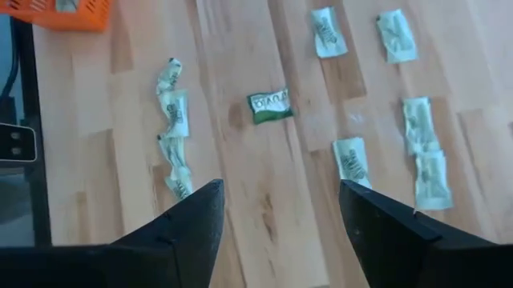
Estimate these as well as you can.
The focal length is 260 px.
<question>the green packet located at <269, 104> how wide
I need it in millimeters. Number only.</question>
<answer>44</answer>
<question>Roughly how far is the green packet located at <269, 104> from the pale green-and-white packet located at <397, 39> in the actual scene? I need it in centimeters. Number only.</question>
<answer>16</answer>
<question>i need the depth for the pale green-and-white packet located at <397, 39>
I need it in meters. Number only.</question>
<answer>0.29</answer>
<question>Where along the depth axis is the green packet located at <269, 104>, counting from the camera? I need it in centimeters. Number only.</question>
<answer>30</answer>
